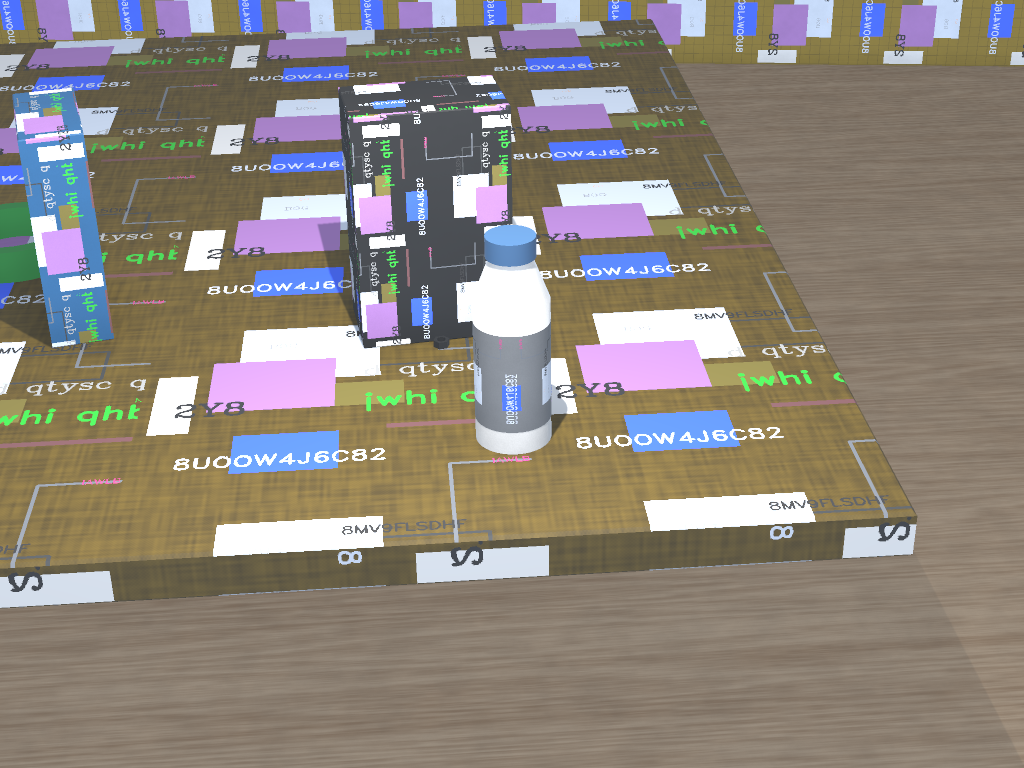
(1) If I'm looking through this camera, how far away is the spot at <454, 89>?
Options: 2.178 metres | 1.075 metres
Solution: 1.075 metres
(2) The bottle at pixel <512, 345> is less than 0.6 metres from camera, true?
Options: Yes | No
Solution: No
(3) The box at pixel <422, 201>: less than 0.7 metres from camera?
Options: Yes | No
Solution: No
